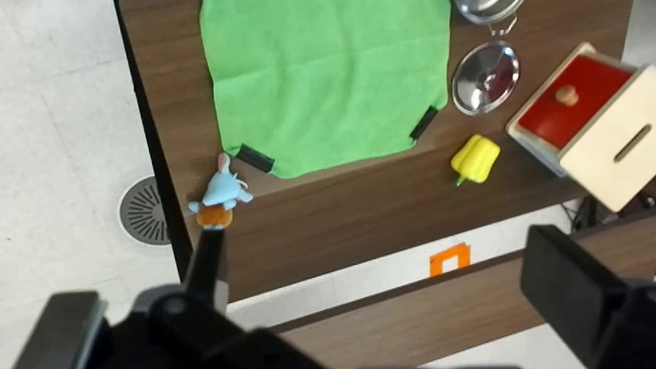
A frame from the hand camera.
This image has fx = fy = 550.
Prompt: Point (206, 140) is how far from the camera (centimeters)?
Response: It's about 65.1cm away.

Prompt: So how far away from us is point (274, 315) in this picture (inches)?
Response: Its depth is about 64.8in.

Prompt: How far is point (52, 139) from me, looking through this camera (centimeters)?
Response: Roughly 127.5cm.

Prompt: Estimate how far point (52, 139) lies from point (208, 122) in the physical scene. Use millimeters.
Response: My estimate is 820mm.

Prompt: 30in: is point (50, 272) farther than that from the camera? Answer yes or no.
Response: yes

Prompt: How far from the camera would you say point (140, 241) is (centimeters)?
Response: About 146.0cm.

